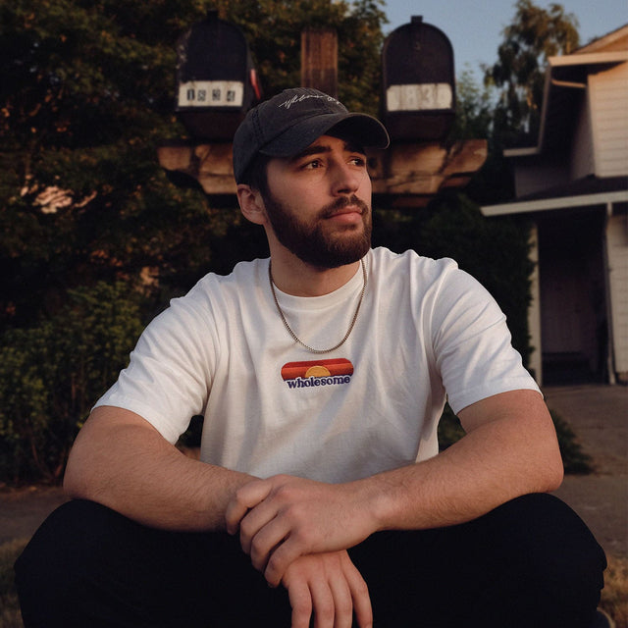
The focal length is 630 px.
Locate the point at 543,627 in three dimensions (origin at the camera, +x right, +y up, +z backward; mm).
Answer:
(519, -710, -1418)

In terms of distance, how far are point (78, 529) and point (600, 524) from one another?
302cm

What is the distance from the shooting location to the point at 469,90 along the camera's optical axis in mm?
21281

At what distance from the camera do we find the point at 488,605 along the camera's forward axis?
58.9 inches

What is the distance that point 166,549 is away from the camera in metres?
1.70

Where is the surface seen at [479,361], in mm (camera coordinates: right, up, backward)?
(472, -136, -1789)

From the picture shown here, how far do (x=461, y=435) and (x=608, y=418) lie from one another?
216 centimetres

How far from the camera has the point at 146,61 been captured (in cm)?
953

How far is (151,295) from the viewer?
6910mm

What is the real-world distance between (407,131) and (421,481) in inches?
107

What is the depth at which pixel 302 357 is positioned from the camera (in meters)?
2.02

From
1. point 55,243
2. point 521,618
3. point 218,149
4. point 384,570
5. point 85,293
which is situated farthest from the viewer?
point 55,243

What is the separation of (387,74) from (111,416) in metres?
2.65

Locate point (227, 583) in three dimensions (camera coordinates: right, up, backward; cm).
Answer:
(-25, -77, -178)

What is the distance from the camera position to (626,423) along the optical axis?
6.29 metres

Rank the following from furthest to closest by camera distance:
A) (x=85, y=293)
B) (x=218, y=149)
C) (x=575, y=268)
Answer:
(x=575, y=268), (x=85, y=293), (x=218, y=149)

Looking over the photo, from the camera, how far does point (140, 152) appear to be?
31.9ft

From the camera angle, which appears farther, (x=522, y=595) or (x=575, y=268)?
(x=575, y=268)

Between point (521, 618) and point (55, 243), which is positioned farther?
point (55, 243)

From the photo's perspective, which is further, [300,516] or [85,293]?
[85,293]

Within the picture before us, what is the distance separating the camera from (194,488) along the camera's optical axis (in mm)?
1604

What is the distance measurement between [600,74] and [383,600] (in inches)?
461

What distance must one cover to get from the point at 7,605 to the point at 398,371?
1938 millimetres
